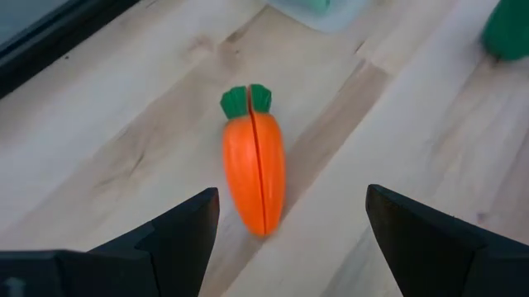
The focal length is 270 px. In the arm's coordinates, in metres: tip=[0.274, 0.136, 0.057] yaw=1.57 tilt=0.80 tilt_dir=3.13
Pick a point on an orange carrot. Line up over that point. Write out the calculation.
Orange carrot: pixel (254, 168)
Going straight down, the gripper lands at: (282, 227)
Offset right in the image ≈ -0.017 m
Offset up in the image ≈ 0.025 m
Image right, in the arm's axes = (cos(yaw), sin(yaw)) = (cos(1.57), sin(1.57)) = (0.001, 1.000)
Image up, in the arm's axes = (-sin(yaw), cos(yaw)) = (-1.000, 0.001)
Move = offset right × image right + offset up × image up = -0.017 × (0.001, 1.000) + 0.025 × (-1.000, 0.001) = (-0.025, -0.017) m
Target = tip + move = (0.274, 0.136) + (-0.025, -0.017) = (0.249, 0.119) m
Length of the move = √((-0.025)² + (-0.017)²) = 0.030 m
Lined up before moving (within 0.02 m)? 0.030 ≥ 0.02, so no
